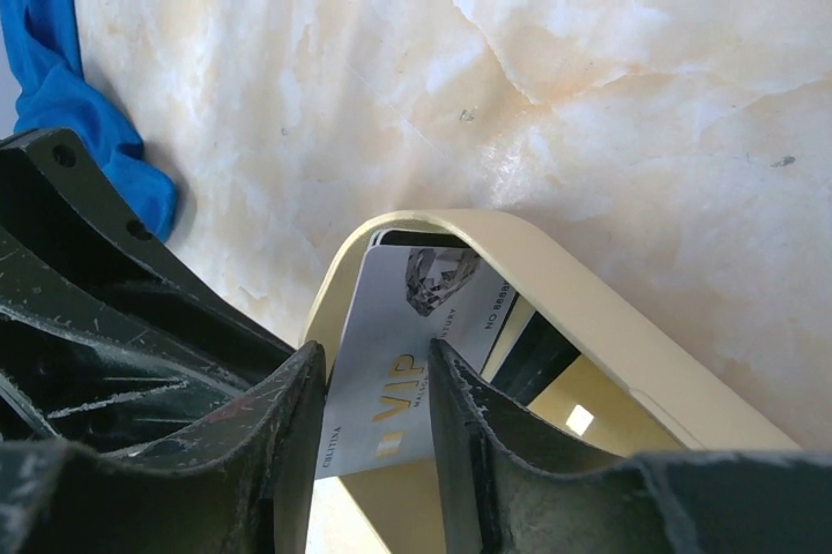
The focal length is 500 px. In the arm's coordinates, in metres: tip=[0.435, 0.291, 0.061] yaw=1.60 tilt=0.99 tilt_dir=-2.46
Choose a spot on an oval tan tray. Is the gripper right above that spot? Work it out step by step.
Oval tan tray: pixel (594, 335)
Going straight down, the gripper lands at: (377, 349)
Gap right in the image: about 0.063 m
Gap up in the image: about 0.016 m
Image right, in the arm's axes = (cos(yaw), sin(yaw)) = (cos(1.60), sin(1.60)) = (-0.029, 1.000)
Image up, in the arm's axes = (-sin(yaw), cos(yaw)) = (-1.000, -0.029)
Move = gap right * image right + gap up * image up = 0.063 * (-0.029, 1.000) + 0.016 * (-1.000, -0.029) = (-0.018, 0.063) m
New position = tip + move = (0.435, 0.291) + (-0.018, 0.063) = (0.417, 0.354) m
Distance to move = sqrt((-0.018)^2 + 0.063^2) = 0.066 m
Lined up (within 0.02 m)? 0.066 >= 0.02, so no
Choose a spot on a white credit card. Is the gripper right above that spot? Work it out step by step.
White credit card: pixel (398, 335)
Going straight down, the gripper lands at: (377, 349)
Gap right in the image: about 0.011 m
Gap up in the image: about 0.008 m
Image right, in the arm's axes = (cos(yaw), sin(yaw)) = (cos(1.60), sin(1.60)) = (-0.029, 1.000)
Image up, in the arm's axes = (-sin(yaw), cos(yaw)) = (-1.000, -0.029)
Move = gap right * image right + gap up * image up = 0.011 * (-0.029, 1.000) + 0.008 * (-1.000, -0.029) = (-0.008, 0.011) m
New position = tip + move = (0.435, 0.291) + (-0.008, 0.011) = (0.427, 0.302) m
Distance to move = sqrt((-0.008)^2 + 0.011^2) = 0.014 m
Lined up (within 0.02 m)? 0.014 < 0.02, so yes
